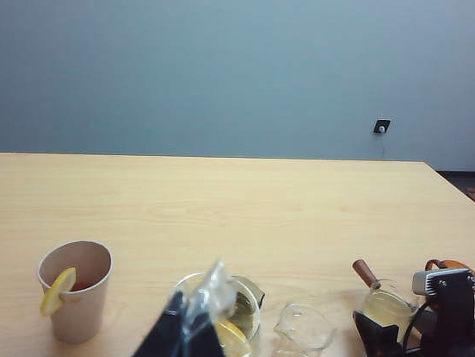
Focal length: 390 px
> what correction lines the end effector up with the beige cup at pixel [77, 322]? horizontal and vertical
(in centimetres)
left: 14.9 cm / down: 28.0 cm
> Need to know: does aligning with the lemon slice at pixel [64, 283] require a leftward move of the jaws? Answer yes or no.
yes
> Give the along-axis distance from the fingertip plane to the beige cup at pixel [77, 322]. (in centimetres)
around 21.0 cm
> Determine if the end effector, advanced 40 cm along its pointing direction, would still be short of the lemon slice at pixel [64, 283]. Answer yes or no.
no
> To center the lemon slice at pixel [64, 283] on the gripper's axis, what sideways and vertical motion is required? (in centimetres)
left: 14.8 cm / down: 21.6 cm
